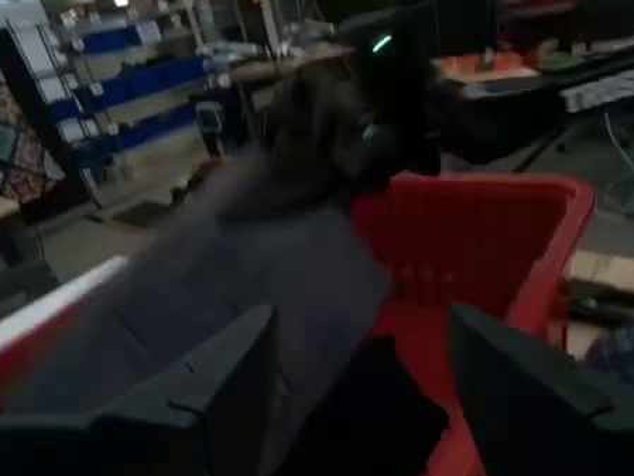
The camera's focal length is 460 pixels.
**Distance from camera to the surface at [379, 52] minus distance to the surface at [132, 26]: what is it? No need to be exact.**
Roughly -356 centimetres.

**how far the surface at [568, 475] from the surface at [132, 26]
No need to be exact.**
Roughly 454 centimetres.

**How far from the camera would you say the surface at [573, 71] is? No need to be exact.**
Roughly 35 centimetres.

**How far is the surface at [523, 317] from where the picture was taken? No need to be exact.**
Roughly 31 centimetres.

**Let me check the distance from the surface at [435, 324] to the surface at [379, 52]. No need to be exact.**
Roughly 41 centimetres.

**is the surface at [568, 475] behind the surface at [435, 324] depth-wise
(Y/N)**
N.

